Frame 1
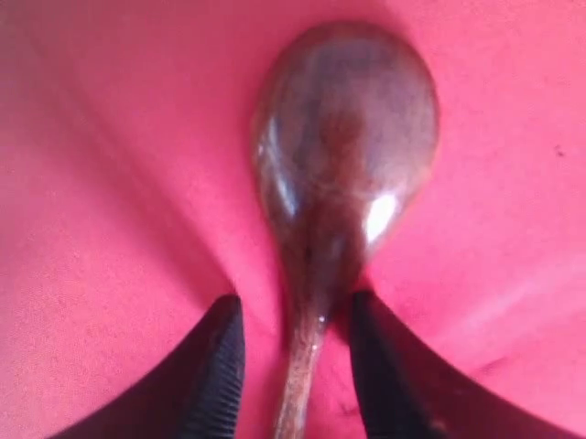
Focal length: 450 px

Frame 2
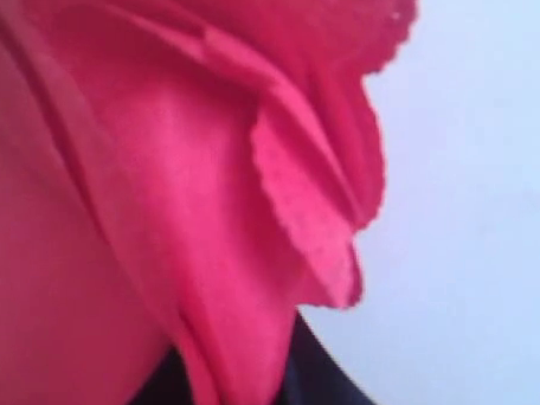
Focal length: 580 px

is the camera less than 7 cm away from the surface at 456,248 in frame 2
no
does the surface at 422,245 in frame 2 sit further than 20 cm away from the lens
no
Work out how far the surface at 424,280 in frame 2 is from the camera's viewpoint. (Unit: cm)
11.3 cm.
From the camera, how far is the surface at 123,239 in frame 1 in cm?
The surface at 123,239 in frame 1 sits about 12.3 cm away.
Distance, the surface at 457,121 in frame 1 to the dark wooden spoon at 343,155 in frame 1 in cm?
Approximately 2.7 cm.
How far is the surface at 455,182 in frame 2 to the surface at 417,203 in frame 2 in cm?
0.8 cm
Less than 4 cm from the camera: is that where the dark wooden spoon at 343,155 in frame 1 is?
no
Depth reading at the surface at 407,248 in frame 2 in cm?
11.4 cm from the camera.
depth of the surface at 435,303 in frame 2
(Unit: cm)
The surface at 435,303 in frame 2 sits about 11.2 cm away.
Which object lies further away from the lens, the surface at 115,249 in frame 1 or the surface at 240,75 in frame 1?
It's the surface at 115,249 in frame 1.
